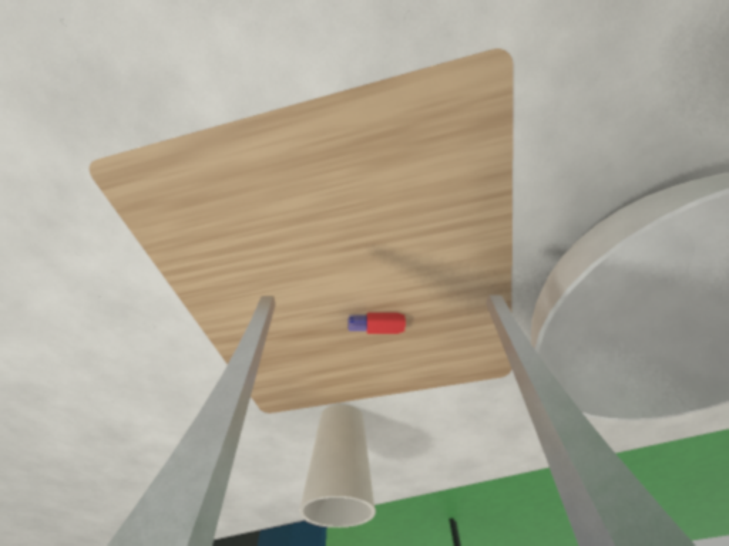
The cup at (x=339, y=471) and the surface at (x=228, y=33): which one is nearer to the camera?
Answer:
the surface at (x=228, y=33)
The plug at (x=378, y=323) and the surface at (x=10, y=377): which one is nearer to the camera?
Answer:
the plug at (x=378, y=323)
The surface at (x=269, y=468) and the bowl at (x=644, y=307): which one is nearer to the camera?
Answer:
the bowl at (x=644, y=307)
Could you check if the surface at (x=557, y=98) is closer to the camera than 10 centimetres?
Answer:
no
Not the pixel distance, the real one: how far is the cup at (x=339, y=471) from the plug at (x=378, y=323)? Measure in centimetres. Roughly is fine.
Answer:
about 14 centimetres
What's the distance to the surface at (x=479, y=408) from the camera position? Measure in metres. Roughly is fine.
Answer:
about 0.36 metres
